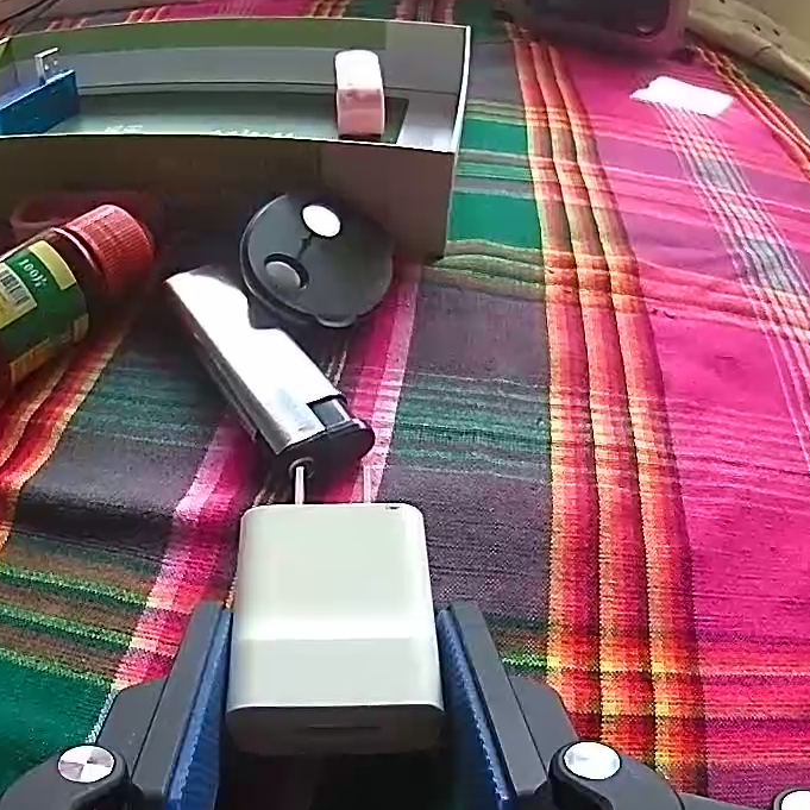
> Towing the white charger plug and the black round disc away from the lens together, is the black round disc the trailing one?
no
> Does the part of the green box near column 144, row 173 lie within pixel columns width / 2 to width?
no
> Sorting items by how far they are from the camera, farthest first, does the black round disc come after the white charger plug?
no
